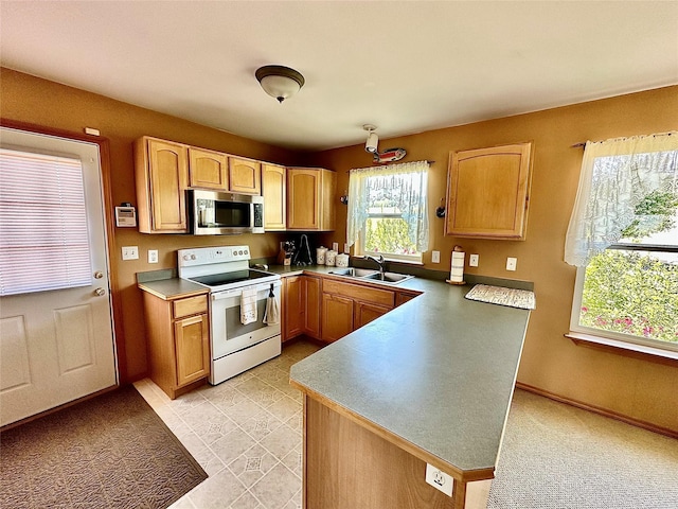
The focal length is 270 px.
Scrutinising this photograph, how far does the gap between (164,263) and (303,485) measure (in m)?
2.27

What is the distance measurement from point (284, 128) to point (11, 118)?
1941mm

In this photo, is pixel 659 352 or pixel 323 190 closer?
pixel 659 352

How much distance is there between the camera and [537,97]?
2.02 metres

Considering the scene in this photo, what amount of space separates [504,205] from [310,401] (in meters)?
2.04

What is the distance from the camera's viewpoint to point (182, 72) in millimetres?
1768

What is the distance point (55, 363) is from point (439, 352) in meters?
2.76

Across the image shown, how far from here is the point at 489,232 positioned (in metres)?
2.25

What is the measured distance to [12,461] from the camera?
1.65 metres

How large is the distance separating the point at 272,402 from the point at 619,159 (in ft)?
10.3

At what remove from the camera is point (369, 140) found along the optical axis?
8.96ft

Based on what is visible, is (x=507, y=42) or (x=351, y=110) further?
(x=351, y=110)

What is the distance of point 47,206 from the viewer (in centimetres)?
195

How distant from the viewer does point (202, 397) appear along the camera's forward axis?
7.50 ft

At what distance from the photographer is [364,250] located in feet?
11.2

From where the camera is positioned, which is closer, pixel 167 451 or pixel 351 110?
pixel 167 451

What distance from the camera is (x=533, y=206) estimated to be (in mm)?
2293

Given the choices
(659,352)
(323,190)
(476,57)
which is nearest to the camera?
(476,57)

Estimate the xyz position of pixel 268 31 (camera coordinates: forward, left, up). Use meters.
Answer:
(1.36, 0.35, 1.11)

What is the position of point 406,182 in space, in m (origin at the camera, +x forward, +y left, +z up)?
(2.96, -0.73, 0.77)

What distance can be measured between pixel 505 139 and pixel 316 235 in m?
2.41

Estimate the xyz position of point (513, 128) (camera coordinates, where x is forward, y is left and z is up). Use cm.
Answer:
(234, -149, 108)

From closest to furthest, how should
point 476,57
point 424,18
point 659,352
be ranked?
1. point 424,18
2. point 476,57
3. point 659,352
